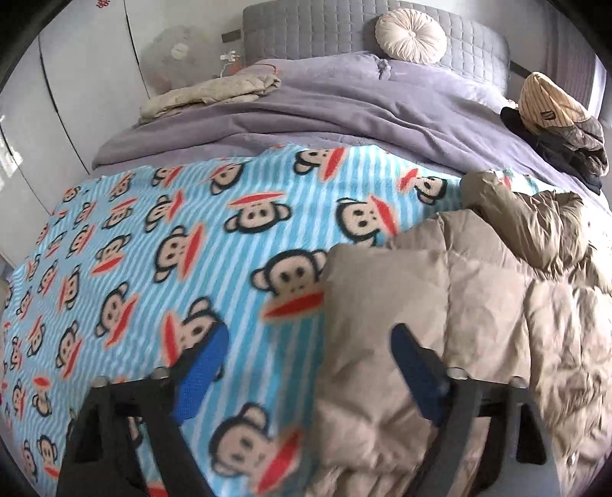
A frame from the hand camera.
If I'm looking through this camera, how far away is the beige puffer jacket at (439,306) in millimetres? Approximately 149 mm
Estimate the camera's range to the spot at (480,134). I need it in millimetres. Approximately 378 mm
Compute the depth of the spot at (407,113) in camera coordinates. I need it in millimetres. Approximately 426 mm
